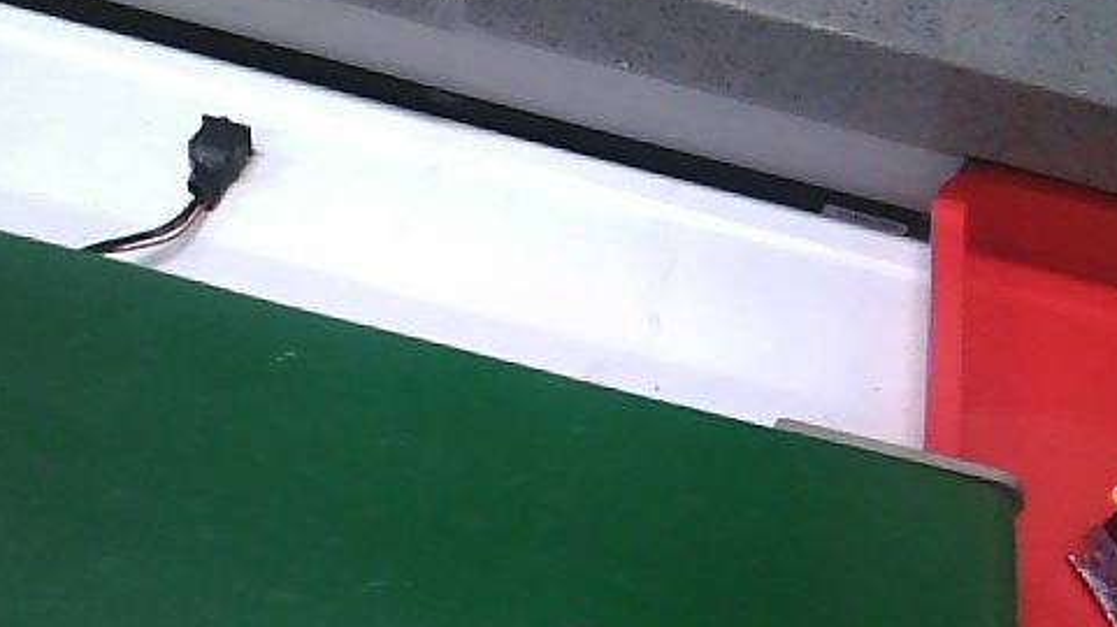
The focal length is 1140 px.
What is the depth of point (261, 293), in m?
0.443
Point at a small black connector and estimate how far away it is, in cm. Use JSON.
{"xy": [219, 147], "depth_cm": 46.9}
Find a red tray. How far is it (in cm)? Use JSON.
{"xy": [1108, 330], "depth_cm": 48.7}
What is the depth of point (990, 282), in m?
0.494
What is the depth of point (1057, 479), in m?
0.440
